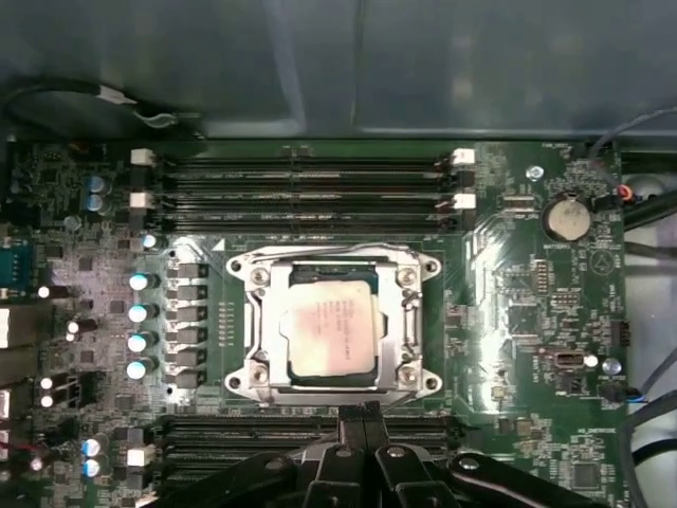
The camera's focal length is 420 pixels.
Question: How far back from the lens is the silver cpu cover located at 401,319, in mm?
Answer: 196 millimetres

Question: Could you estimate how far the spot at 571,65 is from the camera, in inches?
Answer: 5.5 inches

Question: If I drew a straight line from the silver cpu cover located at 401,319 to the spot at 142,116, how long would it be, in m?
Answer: 0.147 metres

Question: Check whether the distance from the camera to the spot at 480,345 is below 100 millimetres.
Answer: Nope

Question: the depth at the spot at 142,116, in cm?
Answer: 18.3 centimetres

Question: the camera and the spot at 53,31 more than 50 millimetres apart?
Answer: Yep

